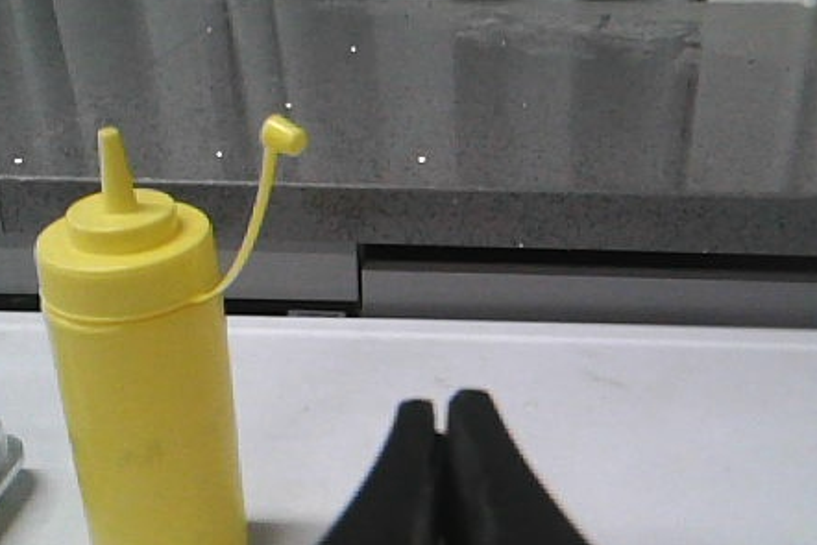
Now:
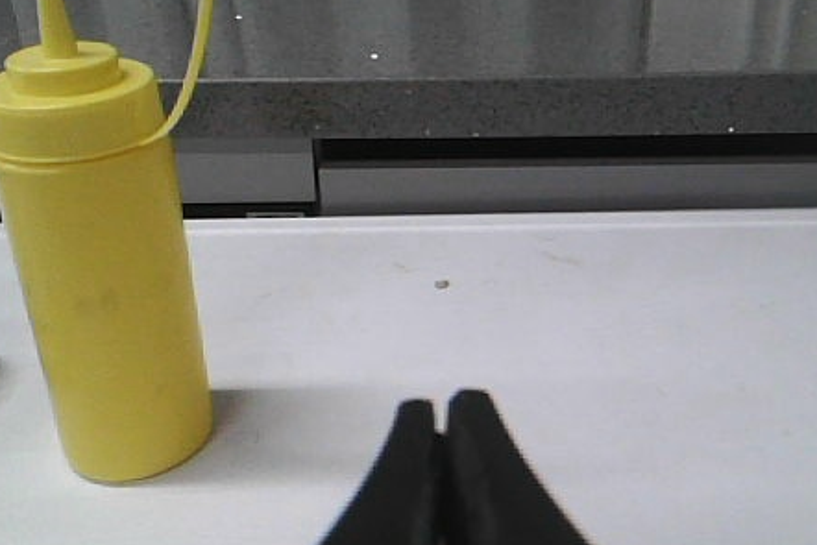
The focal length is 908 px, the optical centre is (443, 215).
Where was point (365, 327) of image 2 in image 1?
hidden
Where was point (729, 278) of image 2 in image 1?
[777, 410]
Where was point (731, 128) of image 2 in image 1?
[782, 249]
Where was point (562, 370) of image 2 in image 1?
[605, 514]
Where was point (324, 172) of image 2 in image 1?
[367, 273]
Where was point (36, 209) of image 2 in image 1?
[88, 365]
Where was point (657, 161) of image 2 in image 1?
[704, 275]
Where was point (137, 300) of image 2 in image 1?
[181, 451]
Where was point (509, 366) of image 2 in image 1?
hidden
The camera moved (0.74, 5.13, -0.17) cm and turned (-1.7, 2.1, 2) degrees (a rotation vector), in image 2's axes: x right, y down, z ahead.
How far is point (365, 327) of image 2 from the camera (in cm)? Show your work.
Match in image 1: hidden, so can't triangulate
Depth by eye ≈ 48.0 cm
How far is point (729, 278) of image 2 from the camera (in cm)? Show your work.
Match in image 1: (777, 410)
Lens distortion: small
With the camera's turn undone = (777, 410) rotated by (1.7, -2.1, -2) degrees = (744, 369)
Shift in y = 369 - 278 = 91 px
Pixels from centre = 369 - 215 = 154 px
Depth = (focal length * move down - pixels from centre * move ahead) / shift = (908 * 5.13 - 154 * (-0.17)) / 91 = (4658.04 - (-26.18)) / 91 = 4684.22 / 91 = 51.5 cm
